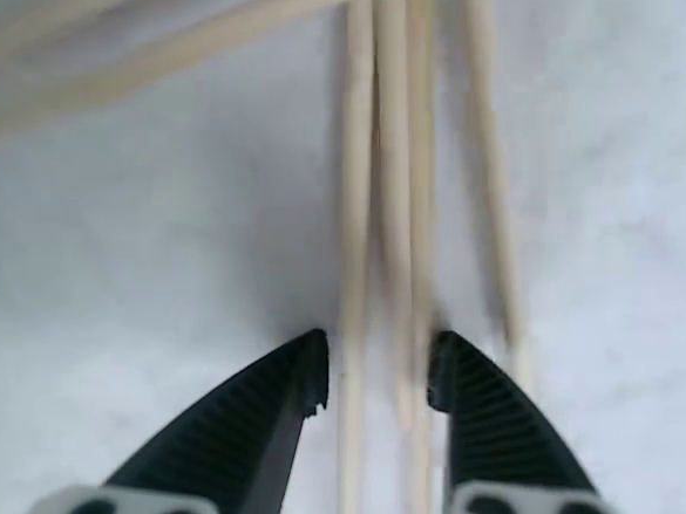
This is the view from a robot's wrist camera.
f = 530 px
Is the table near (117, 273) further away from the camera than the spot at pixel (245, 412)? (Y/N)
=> Y
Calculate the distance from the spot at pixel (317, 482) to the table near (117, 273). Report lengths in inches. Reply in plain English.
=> The distance separating the spot at pixel (317, 482) and the table near (117, 273) is roughly 3.4 inches.
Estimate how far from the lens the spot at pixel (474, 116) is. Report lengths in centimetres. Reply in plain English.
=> The spot at pixel (474, 116) sits 11.7 centimetres from the camera.
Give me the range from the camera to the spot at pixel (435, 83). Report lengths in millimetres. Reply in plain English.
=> Measured from the camera, the spot at pixel (435, 83) is 115 millimetres away.
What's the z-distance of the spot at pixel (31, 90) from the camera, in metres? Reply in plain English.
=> Measured from the camera, the spot at pixel (31, 90) is 0.116 metres away.
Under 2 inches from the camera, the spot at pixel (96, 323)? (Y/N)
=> N
